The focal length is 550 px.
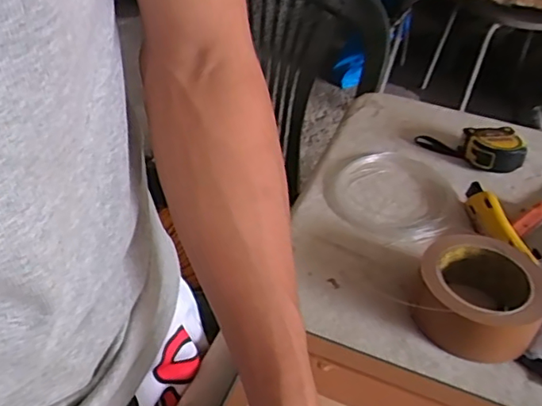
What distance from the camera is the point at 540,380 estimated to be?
1.559ft

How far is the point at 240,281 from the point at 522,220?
0.448m

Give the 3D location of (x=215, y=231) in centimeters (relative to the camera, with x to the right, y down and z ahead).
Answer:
(-3.2, 1.6, 31.1)

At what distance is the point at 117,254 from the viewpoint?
12.37 inches

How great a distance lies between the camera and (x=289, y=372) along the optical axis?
0.303 meters

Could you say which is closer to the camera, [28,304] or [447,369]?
[28,304]

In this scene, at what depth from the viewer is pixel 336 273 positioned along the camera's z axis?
547 millimetres

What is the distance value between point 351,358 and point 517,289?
17.8 centimetres

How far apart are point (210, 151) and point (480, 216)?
1.358ft

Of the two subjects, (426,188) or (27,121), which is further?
(426,188)

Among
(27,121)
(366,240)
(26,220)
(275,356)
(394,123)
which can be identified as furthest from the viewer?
(394,123)

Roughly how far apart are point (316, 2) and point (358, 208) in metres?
0.596

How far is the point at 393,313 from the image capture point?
20.24 inches

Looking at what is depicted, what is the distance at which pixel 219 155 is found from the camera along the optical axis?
0.310 metres

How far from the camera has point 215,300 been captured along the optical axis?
32.1cm

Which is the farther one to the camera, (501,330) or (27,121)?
(501,330)

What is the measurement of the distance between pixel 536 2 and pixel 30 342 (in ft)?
6.899

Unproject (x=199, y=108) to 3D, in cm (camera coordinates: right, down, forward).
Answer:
(-4.1, -5.4, 31.1)

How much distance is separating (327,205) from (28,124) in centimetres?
46.8

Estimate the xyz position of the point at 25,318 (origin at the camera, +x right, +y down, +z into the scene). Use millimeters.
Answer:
(-114, 54, 251)

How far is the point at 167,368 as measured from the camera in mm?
421

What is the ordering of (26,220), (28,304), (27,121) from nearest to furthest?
(27,121) < (26,220) < (28,304)

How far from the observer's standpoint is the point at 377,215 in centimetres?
63.6
